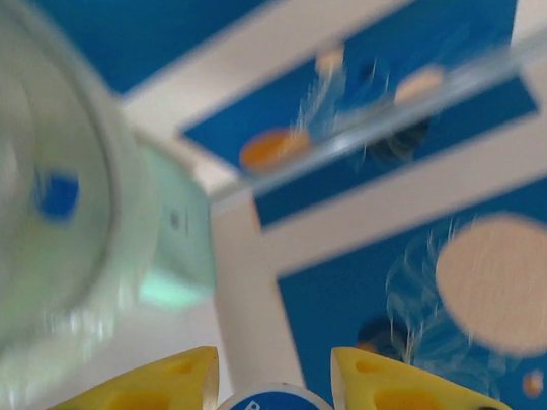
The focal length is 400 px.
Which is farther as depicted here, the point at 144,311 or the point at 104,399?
the point at 144,311

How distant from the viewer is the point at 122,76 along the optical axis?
1.929ft

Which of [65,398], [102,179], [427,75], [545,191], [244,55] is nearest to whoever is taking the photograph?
[102,179]

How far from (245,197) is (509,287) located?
585 mm

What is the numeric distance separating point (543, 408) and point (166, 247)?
67.2 centimetres

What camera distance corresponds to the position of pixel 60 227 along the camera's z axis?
268mm

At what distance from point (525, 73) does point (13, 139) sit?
2.822 ft

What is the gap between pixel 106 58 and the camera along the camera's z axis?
55.2cm

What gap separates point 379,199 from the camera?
0.845 m

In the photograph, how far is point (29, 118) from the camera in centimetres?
30.2

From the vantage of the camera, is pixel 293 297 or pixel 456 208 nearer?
pixel 456 208

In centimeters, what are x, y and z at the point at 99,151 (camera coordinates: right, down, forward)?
(-13.0, -4.0, 29.8)

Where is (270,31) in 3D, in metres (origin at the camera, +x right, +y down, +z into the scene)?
(-0.004, -0.253, 0.590)

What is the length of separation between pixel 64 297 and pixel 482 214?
29.22 inches

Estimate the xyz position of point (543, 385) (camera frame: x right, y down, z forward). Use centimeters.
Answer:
(44.8, 29.9, 64.8)

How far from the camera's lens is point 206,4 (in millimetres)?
520

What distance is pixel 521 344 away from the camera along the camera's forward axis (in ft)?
2.216

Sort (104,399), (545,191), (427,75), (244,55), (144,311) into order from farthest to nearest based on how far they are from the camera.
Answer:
(427,75), (545,191), (144,311), (244,55), (104,399)

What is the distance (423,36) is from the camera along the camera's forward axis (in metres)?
0.686

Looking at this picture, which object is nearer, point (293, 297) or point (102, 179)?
point (102, 179)

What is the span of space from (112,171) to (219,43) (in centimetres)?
35.8

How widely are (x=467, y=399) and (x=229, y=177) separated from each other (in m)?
0.901

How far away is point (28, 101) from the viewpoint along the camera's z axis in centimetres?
29.8
